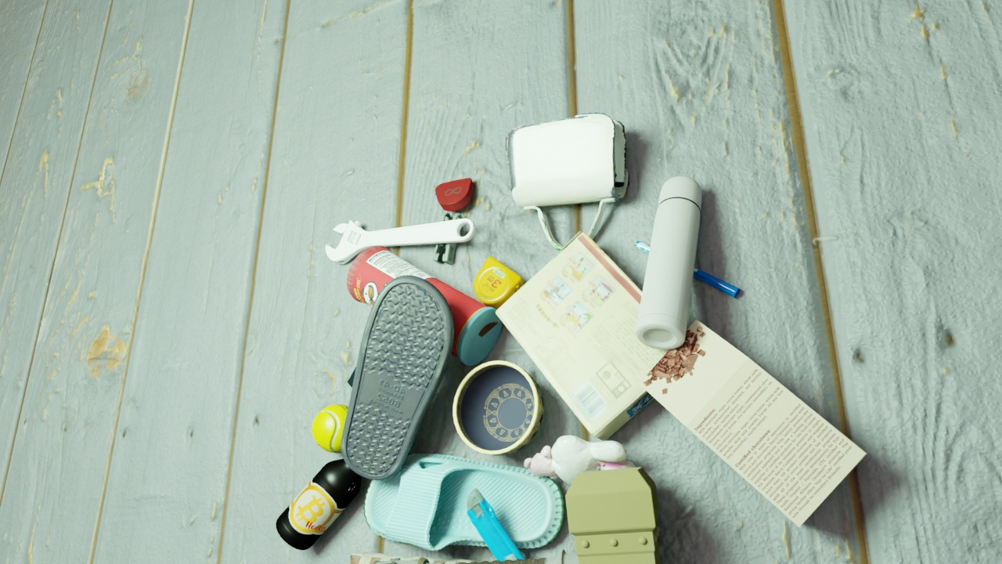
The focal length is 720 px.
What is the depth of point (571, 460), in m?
0.81
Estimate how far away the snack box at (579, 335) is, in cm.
86.9
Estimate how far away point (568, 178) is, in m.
0.91
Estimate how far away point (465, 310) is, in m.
0.93
